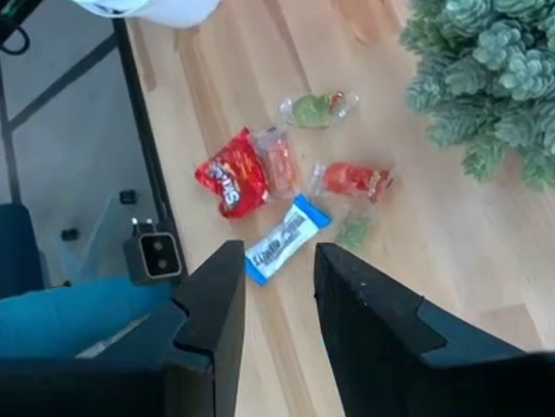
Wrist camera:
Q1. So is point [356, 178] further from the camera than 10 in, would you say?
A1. Yes.

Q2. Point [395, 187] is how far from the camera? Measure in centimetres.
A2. 35.3 cm, roughly.

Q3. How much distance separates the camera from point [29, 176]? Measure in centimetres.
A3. I'd say 210.3 cm.

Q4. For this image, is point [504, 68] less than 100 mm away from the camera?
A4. No.

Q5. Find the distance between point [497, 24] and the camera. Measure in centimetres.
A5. That's 19.5 cm.

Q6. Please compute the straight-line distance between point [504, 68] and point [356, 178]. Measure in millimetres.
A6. Close to 169 mm.

